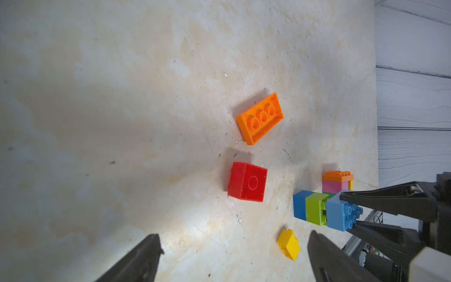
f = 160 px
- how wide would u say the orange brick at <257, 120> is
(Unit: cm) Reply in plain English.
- Maybe 3.2 cm.
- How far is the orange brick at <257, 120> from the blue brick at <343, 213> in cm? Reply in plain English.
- About 14.3 cm.
